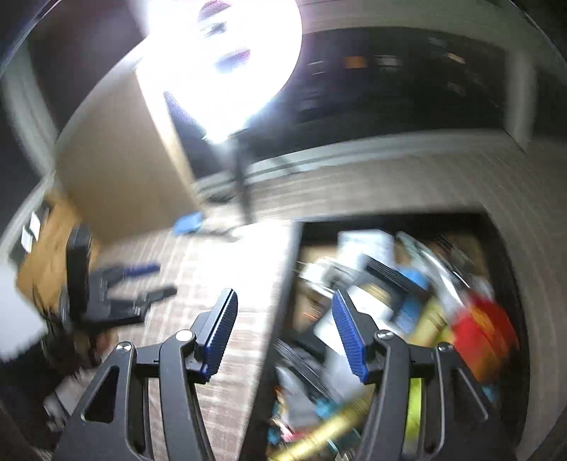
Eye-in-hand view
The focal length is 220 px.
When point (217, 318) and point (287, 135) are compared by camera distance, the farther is point (287, 135).
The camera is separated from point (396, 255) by 29.0cm.
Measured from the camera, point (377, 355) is 6.9cm away.
